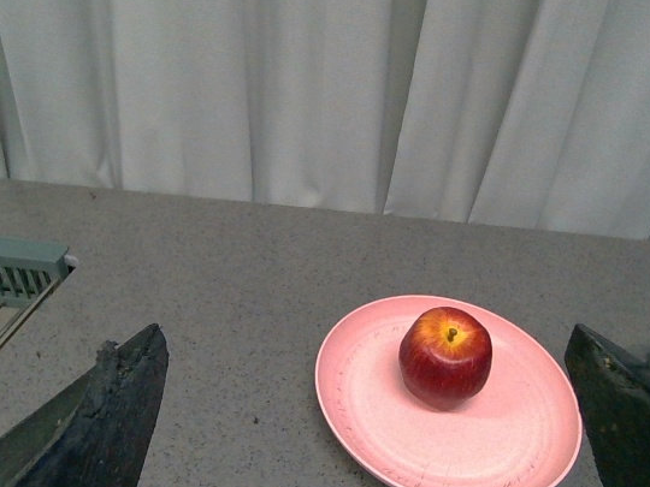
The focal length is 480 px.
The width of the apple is 8.2 cm.
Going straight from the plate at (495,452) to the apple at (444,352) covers 9.3 cm.
